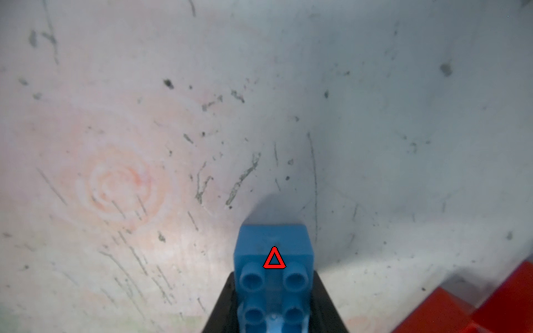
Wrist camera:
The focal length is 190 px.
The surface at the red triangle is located 3.0 centimeters from the end effector's fingertips.
